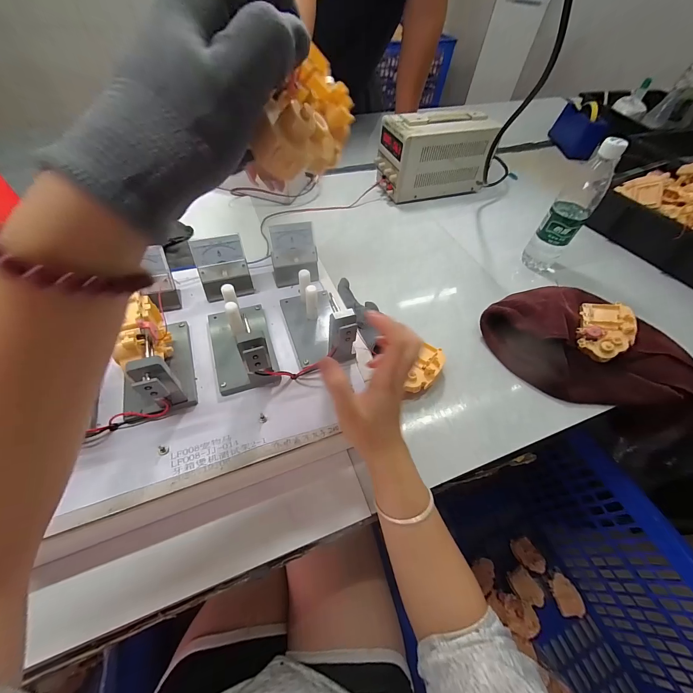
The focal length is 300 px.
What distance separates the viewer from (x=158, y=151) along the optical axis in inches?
4.54

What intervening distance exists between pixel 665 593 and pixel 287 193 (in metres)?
1.269

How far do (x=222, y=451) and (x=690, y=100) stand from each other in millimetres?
1521

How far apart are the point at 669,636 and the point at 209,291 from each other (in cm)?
124.5

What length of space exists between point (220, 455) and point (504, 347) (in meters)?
0.433

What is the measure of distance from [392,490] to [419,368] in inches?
7.48

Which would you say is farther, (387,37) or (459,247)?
(387,37)

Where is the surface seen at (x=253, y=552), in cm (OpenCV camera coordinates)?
(-9.9, 22.1, 32.1)

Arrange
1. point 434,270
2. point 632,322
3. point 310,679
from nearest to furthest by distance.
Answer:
point 310,679 → point 632,322 → point 434,270

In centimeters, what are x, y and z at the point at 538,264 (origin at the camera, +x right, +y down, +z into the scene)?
(40.3, -17.3, 63.1)

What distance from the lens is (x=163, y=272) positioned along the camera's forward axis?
0.378 metres

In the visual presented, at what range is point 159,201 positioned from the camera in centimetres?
12.3

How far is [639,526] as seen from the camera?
0.704m

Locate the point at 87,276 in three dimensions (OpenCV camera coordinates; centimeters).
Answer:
(-10.7, -2.9, 12.3)

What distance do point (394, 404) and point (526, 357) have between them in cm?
30.1

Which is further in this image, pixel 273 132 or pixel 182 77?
pixel 273 132

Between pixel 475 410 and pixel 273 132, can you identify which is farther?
pixel 475 410

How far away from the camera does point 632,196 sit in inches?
25.73

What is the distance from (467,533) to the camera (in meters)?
0.945

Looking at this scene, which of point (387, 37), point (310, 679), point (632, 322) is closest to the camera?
point (310, 679)

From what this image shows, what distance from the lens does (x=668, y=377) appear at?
0.447 meters

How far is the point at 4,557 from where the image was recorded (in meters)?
0.153

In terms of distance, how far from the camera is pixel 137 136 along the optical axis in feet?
0.368
